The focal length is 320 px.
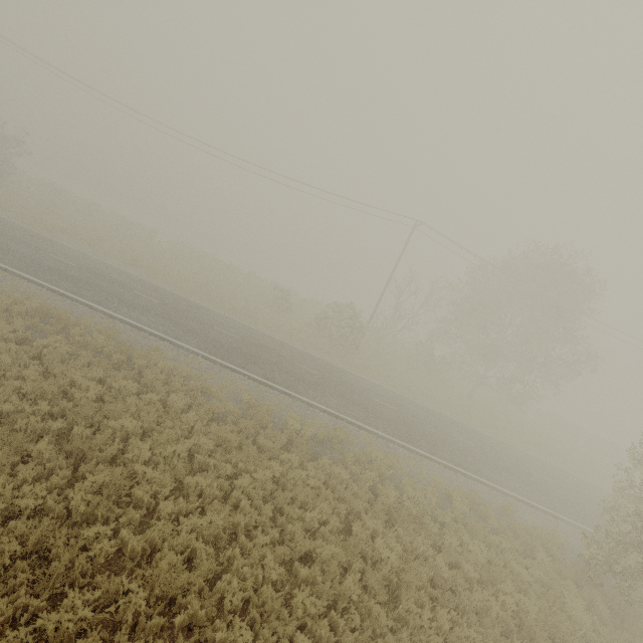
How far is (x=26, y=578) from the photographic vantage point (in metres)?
5.16

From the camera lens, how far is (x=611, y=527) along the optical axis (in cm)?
1141

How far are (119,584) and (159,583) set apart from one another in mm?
684

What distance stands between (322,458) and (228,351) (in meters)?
7.48

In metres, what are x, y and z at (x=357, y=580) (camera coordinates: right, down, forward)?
(0.81, 5.87, 7.30)

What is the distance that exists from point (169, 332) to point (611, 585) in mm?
20461

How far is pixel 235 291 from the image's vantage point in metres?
30.8

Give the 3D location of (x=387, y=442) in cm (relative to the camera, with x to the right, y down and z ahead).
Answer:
(301, 555, 1473)

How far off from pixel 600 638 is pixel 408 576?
264 inches

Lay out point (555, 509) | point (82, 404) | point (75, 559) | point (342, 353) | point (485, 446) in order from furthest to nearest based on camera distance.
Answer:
1. point (342, 353)
2. point (485, 446)
3. point (555, 509)
4. point (82, 404)
5. point (75, 559)

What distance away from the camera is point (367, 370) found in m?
24.1

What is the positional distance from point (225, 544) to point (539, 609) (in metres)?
8.97

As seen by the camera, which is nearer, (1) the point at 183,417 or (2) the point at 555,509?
(1) the point at 183,417

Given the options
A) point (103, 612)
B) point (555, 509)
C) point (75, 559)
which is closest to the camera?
point (103, 612)

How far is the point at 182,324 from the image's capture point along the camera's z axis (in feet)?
55.5

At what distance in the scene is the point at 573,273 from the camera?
23.3 metres

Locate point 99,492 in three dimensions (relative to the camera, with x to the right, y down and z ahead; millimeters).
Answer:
(-4778, 3694, 6934)

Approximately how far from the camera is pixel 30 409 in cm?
790

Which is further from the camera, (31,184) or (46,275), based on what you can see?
(31,184)

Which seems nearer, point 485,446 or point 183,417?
point 183,417

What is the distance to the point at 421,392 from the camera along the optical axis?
25281mm
